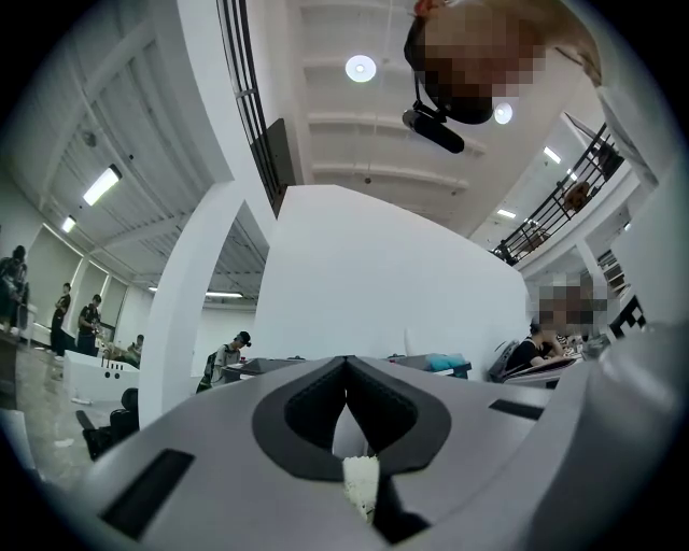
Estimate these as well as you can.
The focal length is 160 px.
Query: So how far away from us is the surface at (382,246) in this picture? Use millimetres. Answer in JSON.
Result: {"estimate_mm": 1996}
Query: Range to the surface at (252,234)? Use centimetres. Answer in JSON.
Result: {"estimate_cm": 171.6}
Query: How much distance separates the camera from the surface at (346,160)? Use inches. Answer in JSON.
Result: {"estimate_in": 178.6}
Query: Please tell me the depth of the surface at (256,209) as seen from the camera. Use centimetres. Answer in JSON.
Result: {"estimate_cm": 153.2}
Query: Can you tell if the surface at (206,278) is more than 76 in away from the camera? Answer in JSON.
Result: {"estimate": false}
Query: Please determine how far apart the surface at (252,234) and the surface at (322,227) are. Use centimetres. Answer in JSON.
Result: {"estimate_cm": 87.9}
